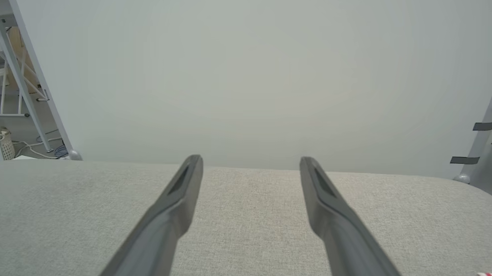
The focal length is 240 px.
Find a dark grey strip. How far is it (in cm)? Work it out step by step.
Pixel: (463, 160)
Opposite edges: (450, 160), (478, 160)
Size in pixels = 478 − 450 = 28 px
Actual size ≈ 6.8 cm
Depth = focal length × actual size ÷ size in pixels = 240 × 6.8 ÷ 28 = 58.3 cm
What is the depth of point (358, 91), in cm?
56.0
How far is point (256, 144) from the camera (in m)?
0.67
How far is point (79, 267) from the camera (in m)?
0.27
